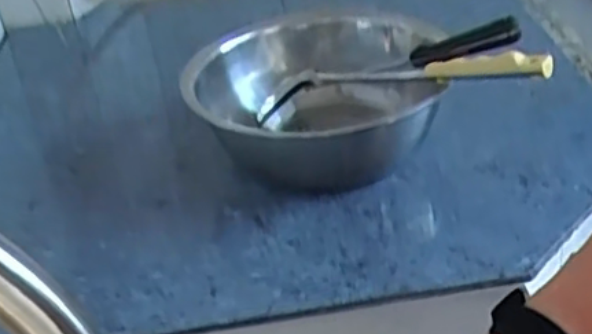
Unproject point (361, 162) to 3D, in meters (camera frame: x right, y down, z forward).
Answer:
(0.066, -0.004, 0.801)

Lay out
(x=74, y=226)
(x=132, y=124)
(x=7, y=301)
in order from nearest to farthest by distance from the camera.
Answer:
(x=7, y=301), (x=74, y=226), (x=132, y=124)

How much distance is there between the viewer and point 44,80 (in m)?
1.12

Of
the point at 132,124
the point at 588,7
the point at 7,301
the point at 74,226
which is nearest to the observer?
the point at 7,301

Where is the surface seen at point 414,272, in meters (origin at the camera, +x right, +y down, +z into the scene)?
(0.103, 0.092, 0.693)

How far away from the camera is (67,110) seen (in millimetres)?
1053

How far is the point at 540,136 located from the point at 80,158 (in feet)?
1.73

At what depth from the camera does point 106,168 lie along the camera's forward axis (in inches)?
37.20

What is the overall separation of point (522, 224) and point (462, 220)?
5.8cm

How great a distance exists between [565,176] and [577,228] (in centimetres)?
8.9

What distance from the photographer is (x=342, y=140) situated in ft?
2.50

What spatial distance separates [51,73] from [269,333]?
0.62 m

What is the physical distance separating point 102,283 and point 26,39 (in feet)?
2.11

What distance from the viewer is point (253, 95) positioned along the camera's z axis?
97.1 centimetres

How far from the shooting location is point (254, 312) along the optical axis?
2.291 ft

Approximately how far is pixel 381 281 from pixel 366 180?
5.89 inches

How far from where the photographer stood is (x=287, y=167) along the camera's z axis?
0.80 m

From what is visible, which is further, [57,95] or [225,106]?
[57,95]

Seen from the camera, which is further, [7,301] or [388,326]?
[388,326]

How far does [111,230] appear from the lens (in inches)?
32.03

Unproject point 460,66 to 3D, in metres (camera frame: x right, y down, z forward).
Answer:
(0.161, -0.098, 0.780)

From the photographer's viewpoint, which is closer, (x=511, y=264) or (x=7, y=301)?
(x=7, y=301)

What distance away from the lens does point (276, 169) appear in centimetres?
81.2
